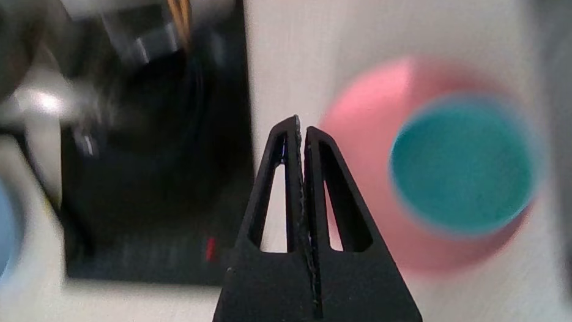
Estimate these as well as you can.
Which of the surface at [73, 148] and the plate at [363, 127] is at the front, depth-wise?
The plate at [363, 127].
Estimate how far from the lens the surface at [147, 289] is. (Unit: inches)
About 19.7 inches.
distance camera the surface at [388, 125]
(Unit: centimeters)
About 40.1 centimeters.
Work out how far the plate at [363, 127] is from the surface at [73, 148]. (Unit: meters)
About 0.408 meters.
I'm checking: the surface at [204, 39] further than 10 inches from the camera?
Yep.
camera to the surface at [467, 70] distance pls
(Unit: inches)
About 14.9 inches.
